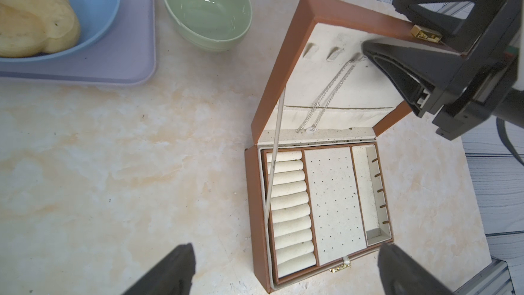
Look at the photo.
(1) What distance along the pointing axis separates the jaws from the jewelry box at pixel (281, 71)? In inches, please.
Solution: Something like 4.5 inches.
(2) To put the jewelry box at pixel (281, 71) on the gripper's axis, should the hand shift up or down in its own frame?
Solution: The gripper should go up.
